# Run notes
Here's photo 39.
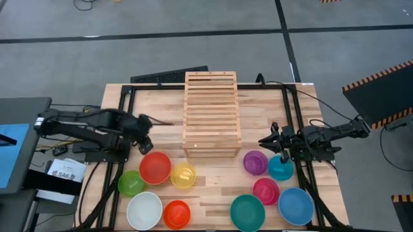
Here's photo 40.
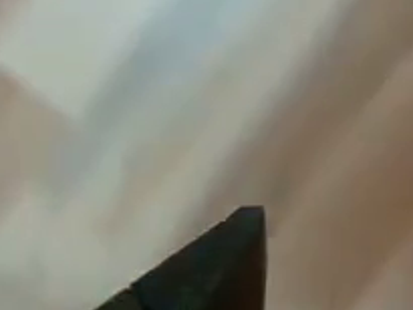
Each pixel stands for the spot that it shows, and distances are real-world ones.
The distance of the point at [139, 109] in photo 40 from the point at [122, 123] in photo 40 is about 0.9 cm.
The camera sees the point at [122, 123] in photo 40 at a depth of 24.6 cm.
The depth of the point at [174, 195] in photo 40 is 25.0 cm.
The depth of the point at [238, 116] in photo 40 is 24.3 cm.
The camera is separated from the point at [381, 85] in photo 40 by 23.6 cm.
